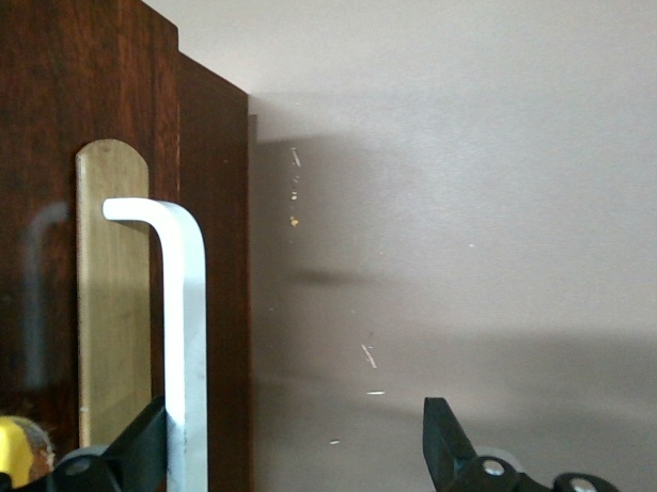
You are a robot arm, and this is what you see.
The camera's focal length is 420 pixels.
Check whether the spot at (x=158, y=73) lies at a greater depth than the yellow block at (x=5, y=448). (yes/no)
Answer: yes
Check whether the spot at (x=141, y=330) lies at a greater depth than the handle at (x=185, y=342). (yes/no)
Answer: yes
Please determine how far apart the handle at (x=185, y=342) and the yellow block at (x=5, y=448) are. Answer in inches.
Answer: approx 2.2 inches
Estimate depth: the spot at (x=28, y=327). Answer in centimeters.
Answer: Roughly 13.0 centimeters from the viewpoint.
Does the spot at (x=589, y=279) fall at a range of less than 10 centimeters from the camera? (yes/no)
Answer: no
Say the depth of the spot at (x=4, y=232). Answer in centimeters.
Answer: About 12.6 centimeters.
